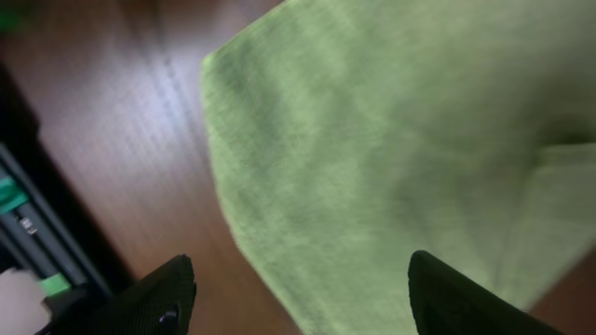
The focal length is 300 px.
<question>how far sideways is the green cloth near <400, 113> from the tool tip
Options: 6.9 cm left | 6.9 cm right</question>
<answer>6.9 cm right</answer>
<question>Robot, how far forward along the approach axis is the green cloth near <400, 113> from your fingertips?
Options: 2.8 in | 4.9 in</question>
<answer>4.9 in</answer>
